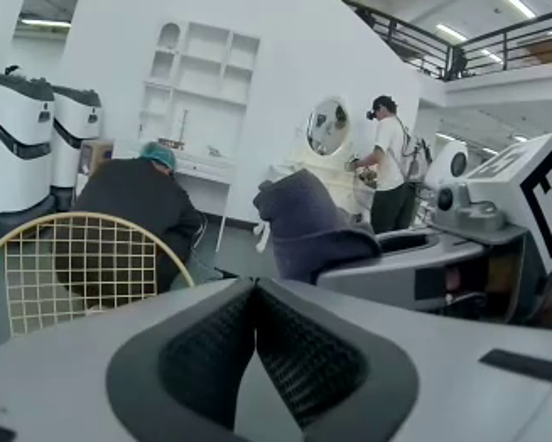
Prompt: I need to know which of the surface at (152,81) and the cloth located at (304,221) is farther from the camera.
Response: The surface at (152,81).

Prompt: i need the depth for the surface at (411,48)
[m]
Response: 3.81 m.

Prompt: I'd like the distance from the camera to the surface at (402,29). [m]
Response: 3.75 m.

